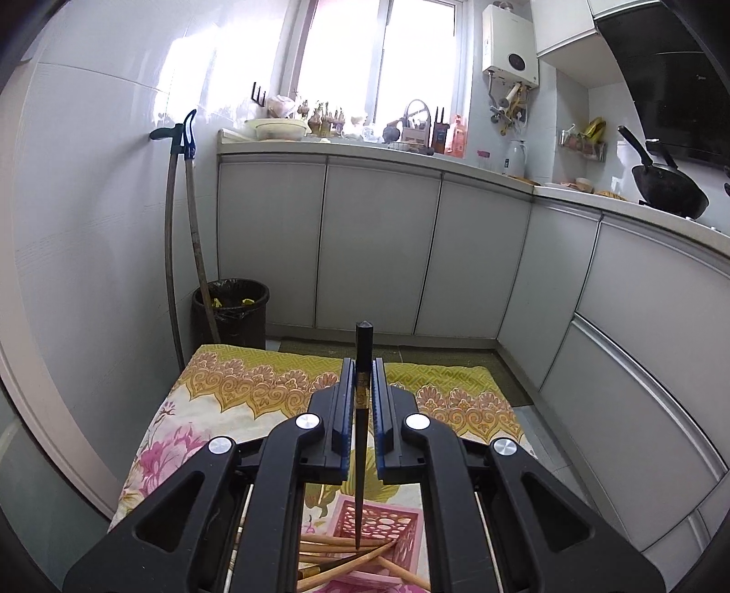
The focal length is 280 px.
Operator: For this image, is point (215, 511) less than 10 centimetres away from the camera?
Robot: yes
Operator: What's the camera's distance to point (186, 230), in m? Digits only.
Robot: 0.716
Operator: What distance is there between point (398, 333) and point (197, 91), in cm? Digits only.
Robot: 115.7
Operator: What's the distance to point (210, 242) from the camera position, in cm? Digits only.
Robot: 90.1
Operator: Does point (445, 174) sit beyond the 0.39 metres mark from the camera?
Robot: yes
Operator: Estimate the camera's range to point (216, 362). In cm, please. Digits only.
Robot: 47.0
